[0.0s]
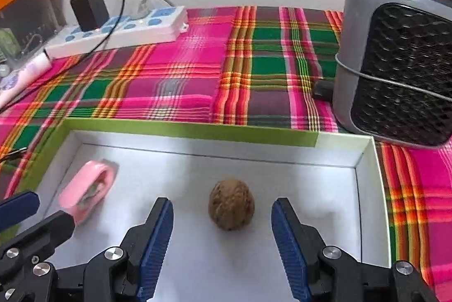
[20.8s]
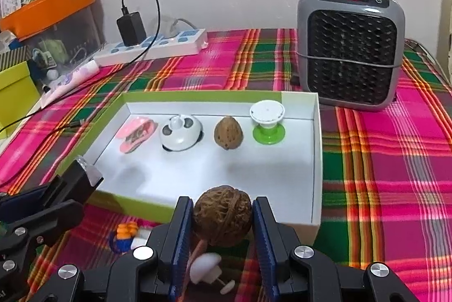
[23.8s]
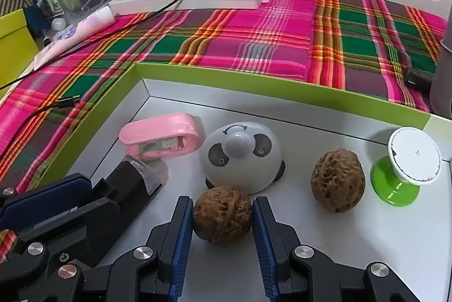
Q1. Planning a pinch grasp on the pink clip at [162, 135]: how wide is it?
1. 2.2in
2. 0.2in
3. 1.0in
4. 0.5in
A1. 3

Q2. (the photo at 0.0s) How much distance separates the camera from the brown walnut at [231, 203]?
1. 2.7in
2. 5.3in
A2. 2

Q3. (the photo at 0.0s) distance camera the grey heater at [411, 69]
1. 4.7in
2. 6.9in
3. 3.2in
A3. 1

